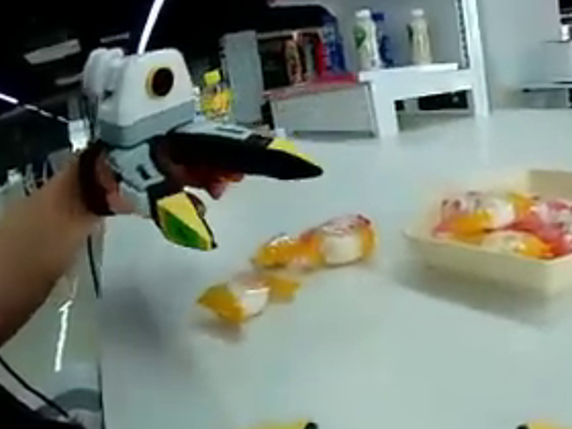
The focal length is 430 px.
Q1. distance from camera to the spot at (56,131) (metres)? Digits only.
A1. 5.396

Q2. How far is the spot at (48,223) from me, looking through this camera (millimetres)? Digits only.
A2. 363

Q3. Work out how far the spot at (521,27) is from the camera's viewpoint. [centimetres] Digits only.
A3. 252.9

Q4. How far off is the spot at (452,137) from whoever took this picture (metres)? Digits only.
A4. 0.852

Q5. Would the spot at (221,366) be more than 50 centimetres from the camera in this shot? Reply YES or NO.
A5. NO

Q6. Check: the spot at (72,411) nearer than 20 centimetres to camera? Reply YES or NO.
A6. NO

